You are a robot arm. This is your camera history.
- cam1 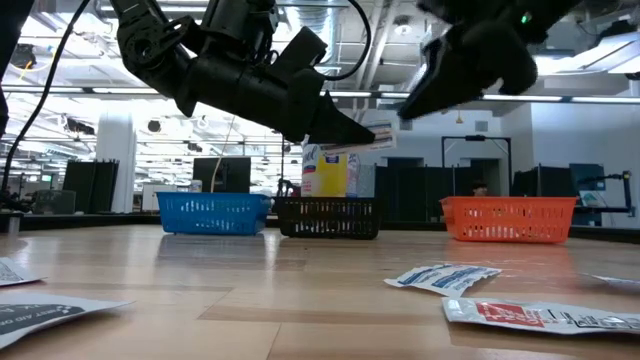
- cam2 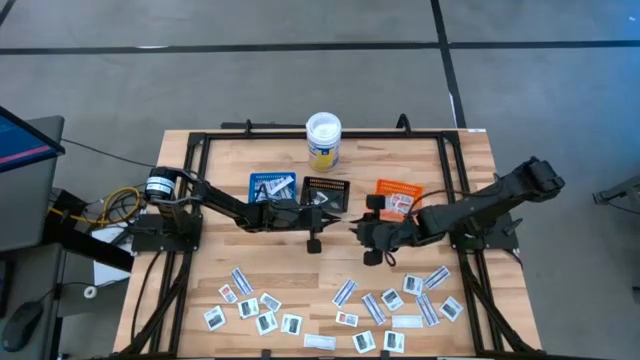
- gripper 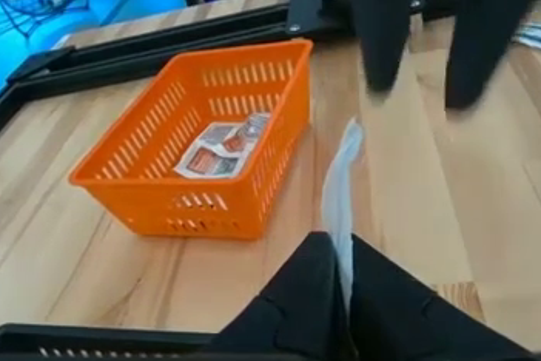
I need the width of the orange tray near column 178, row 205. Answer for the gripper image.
~12.9 centimeters
